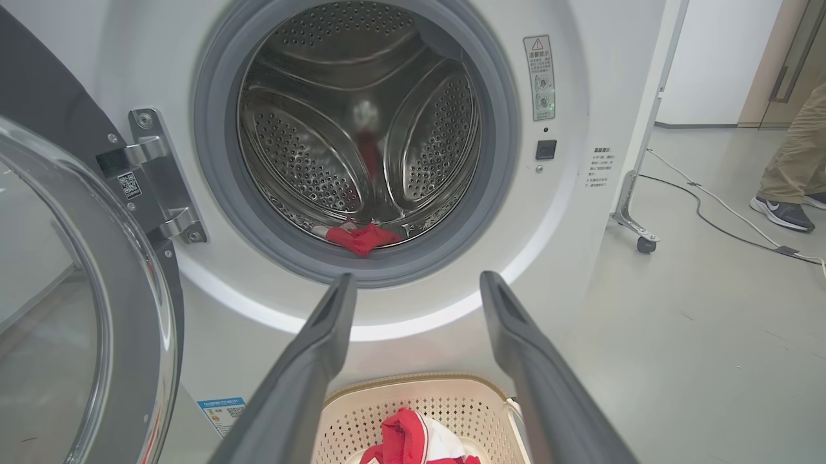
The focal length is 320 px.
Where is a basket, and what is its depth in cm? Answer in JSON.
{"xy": [457, 398], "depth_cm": 44.7}
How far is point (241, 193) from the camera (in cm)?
30.8
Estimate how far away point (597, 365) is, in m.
0.67
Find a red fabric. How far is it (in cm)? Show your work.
Location: (368, 237)
Opposite edges: (336, 243), (399, 237)
Size in pixels = √((399 - 336)² + (243 - 237)²) = 63 px
Real size ≈ 7.5 cm
Distance = focal length × real size / size in pixels = 320 × 7.5 / 63 = 38.1 cm
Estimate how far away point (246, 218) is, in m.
0.32
